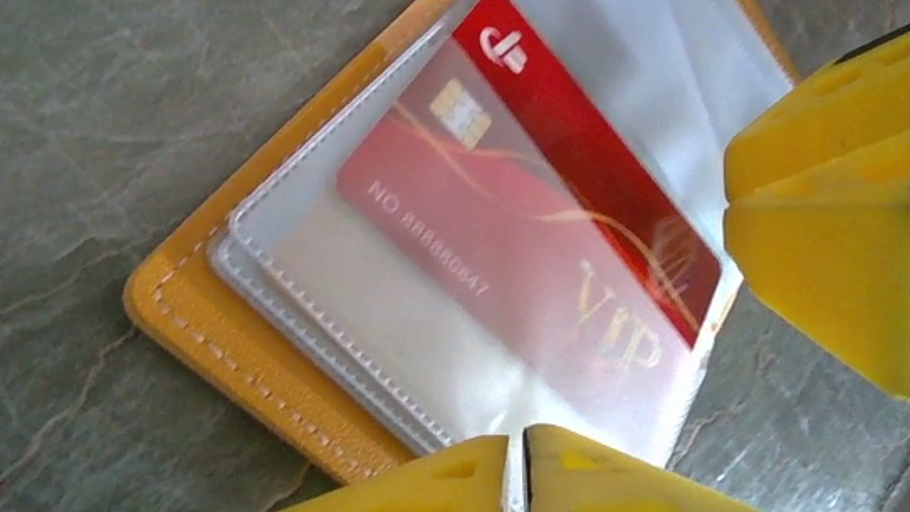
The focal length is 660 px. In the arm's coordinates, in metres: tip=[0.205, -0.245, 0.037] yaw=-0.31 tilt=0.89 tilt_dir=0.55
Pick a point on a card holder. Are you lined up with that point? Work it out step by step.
Card holder: pixel (165, 301)
Where the gripper would land if lowered vertically: (441, 445)
Offset right in the picture ≈ -0.043 m
Offset up in the picture ≈ 0.023 m
Picture right, in the arm's axes = (cos(yaw), sin(yaw)) = (cos(-0.31), sin(-0.31)) = (0.952, -0.305)
Picture up, in the arm's axes = (-sin(yaw), cos(yaw)) = (0.305, 0.952)
Move = offset right * picture right + offset up * picture up = -0.043 * (0.952, -0.305) + 0.023 * (0.305, 0.952) = (-0.034, 0.035) m
New position = tip + move = (0.205, -0.245) + (-0.034, 0.035) = (0.171, -0.210) m
Length of the move = sqrt((-0.034)^2 + 0.035^2) = 0.049 m
Lined up (within 0.02 m)? 0.049 >= 0.02, so no
